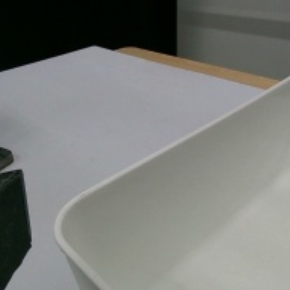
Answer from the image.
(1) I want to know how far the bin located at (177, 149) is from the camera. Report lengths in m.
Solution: Somewhere near 0.177 m.
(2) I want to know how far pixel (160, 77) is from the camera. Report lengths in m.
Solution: Somewhere near 0.556 m.
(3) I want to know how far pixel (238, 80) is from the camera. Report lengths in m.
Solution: Somewhere near 0.558 m.
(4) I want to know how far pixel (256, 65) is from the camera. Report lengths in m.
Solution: Somewhere near 1.631 m.
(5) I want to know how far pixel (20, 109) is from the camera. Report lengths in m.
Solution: Somewhere near 0.488 m.
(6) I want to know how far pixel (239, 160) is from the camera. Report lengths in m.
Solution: Somewhere near 0.229 m.
